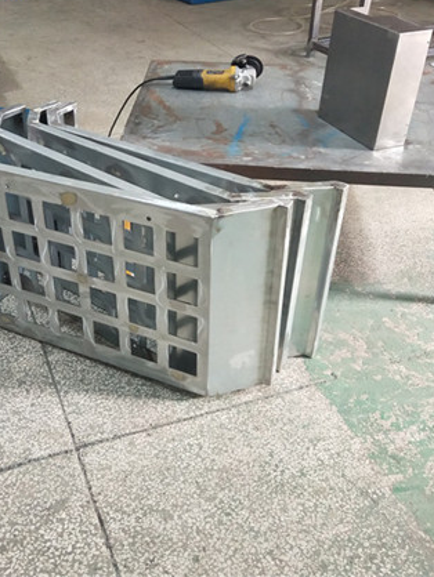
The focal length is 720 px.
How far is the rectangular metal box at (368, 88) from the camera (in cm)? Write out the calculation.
Edge pixels: (393, 15), (365, 148)
Physical size ≈ 41.6 cm
Size in the image = √((393 − 365)² + (148 − 15)²) = 136 px
Distance from the camera = focal length × physical size ÷ size in the image = 720 × 41.6 ÷ 136 = 220.2 cm
